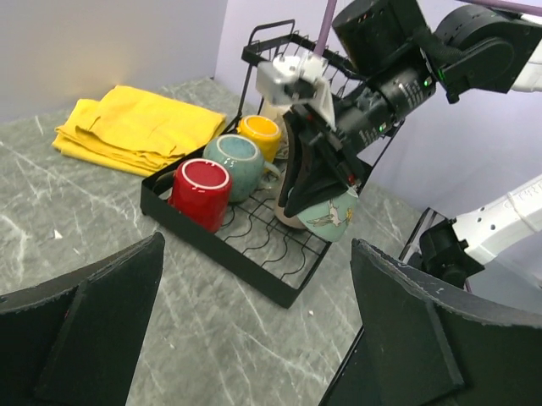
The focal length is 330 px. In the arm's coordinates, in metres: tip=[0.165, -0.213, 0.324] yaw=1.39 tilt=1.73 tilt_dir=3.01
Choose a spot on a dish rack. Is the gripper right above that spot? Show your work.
Dish rack: at (277, 258)
Spot straight below the gripper: below the image
Gap right in the image ~ 0.105 m
Gap up in the image ~ 0.259 m
Image right, in the arm's axes = (cos(yaw), sin(yaw)) = (cos(1.39), sin(1.39)) = (0.180, 0.984)
Image up, in the arm's axes = (-sin(yaw), cos(yaw)) = (-0.984, 0.180)
Move = gap right * image right + gap up * image up = 0.105 * (0.180, 0.984) + 0.259 * (-0.984, 0.180) = (-0.236, 0.150) m
New position = tip + move = (0.165, -0.213) + (-0.236, 0.150) = (-0.071, -0.063) m
Distance to move = sqrt((-0.236)**2 + 0.150**2) = 0.280 m
Lined up (within 0.02 m)? 0.280 >= 0.02, so no
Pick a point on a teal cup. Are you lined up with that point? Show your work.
Teal cup: at (234, 151)
Spot straight below the gripper: below the image
Gap right in the image ~ -0.004 m
Gap up in the image ~ 0.368 m
Image right, in the arm's axes = (cos(yaw), sin(yaw)) = (cos(1.39), sin(1.39)) = (0.180, 0.984)
Image up, in the arm's axes = (-sin(yaw), cos(yaw)) = (-0.984, 0.180)
Move = gap right * image right + gap up * image up = -0.004 * (0.180, 0.984) + 0.368 * (-0.984, 0.180) = (-0.363, 0.062) m
New position = tip + move = (0.165, -0.213) + (-0.363, 0.062) = (-0.198, -0.151) m
Distance to move = sqrt((-0.363)**2 + 0.062**2) = 0.368 m
Lined up (within 0.02 m)? 0.368 >= 0.02, so no
